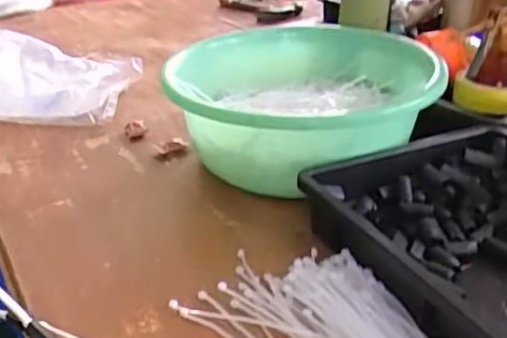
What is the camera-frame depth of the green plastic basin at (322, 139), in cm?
70.9
